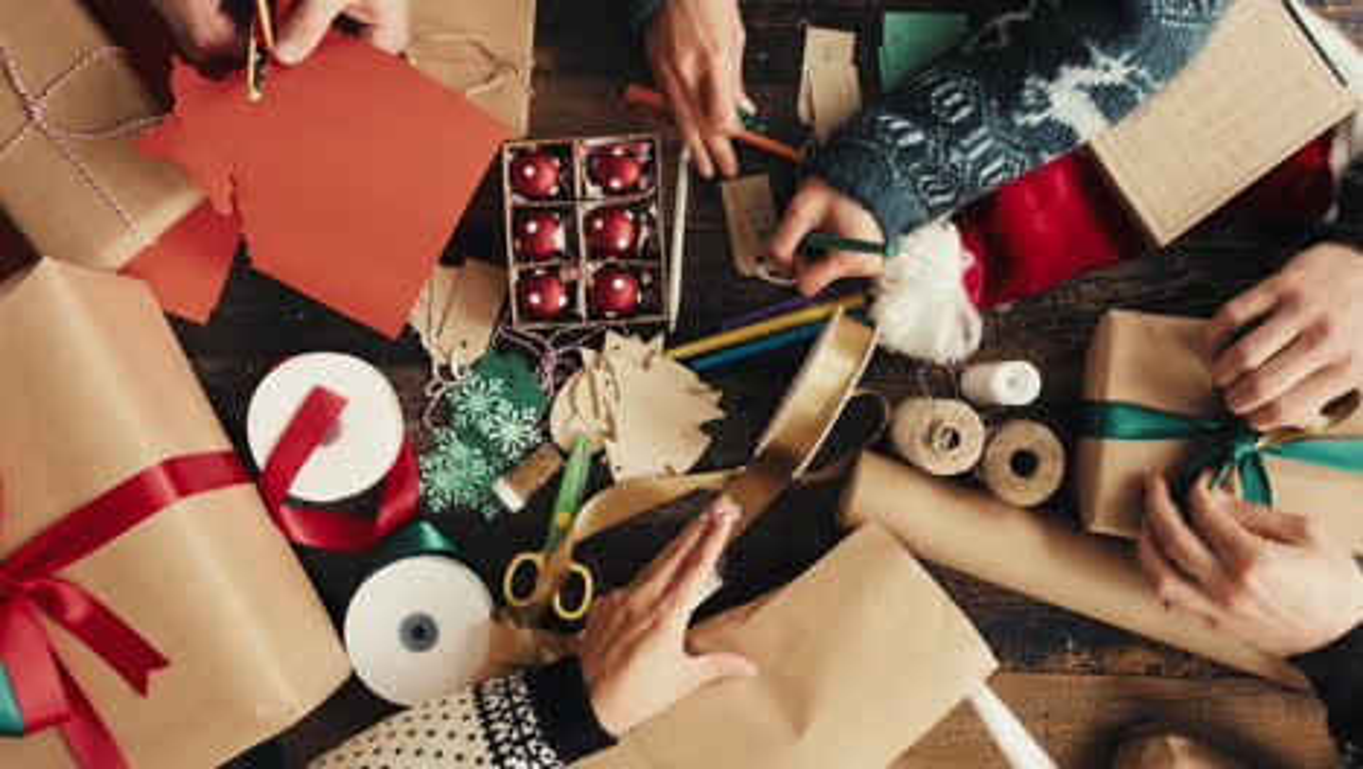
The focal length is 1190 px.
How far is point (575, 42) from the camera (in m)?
1.044
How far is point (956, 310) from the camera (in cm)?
96.8
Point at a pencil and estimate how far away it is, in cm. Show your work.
Location: (764, 327)
Edges: (668, 356), (863, 298)
Size in pixels = √((863 − 668)² + (356 − 298)²) = 203 px
Physical size ≈ 17.4 cm
Distance from the camera = focal length × physical size / size in pixels = 1190 × 17.4 / 203 = 102.0 cm
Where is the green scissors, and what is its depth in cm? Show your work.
Location: (554, 537)
Edges: (528, 607), (583, 438)
Size in pixels = √((583 − 528)² + (607 − 438)²) = 178 px
Physical size ≈ 15.1 cm
Distance from the camera = focal length × physical size / size in pixels = 1190 × 15.1 / 178 = 100.9 cm
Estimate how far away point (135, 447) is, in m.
0.878
